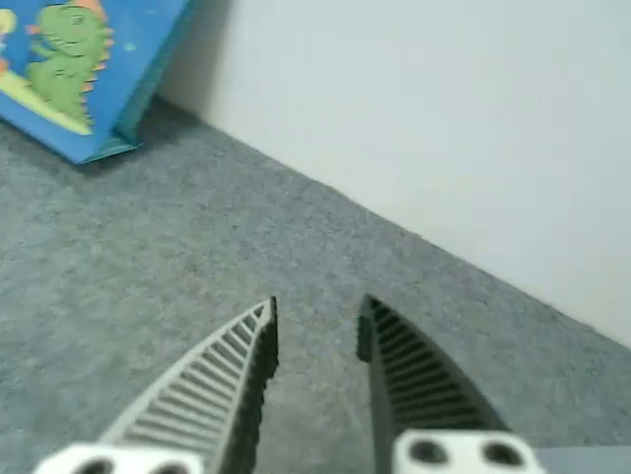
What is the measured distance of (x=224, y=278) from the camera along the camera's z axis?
364mm

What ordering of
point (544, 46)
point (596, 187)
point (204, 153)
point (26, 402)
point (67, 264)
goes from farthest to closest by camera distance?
point (204, 153), point (596, 187), point (544, 46), point (67, 264), point (26, 402)

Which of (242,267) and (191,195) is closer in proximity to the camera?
(242,267)

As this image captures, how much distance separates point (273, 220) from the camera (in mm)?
432

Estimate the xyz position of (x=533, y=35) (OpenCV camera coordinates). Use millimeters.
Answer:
(176, -162, 359)

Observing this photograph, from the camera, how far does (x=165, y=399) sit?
89 mm

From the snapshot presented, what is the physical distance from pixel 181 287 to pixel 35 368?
108mm

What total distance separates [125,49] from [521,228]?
0.402m

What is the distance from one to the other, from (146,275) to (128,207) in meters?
0.074

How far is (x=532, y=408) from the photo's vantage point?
0.379m

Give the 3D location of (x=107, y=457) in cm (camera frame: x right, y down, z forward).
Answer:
(-3.3, 3.5, 7.1)

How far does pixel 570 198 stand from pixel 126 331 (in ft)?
1.301

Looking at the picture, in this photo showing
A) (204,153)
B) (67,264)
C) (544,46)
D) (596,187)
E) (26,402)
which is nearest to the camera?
(26,402)

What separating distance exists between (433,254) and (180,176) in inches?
10.77

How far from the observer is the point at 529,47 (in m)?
0.365

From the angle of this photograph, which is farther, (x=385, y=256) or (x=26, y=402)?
(x=385, y=256)

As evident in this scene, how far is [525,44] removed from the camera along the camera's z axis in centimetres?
36.5

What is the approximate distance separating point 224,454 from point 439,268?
418mm

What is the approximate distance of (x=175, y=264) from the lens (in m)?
0.357

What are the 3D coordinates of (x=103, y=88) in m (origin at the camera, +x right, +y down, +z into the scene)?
(-0.177, -0.125, 0.376)

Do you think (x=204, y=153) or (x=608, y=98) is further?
(x=204, y=153)

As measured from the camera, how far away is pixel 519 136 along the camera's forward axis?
404 millimetres

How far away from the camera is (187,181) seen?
42.8cm
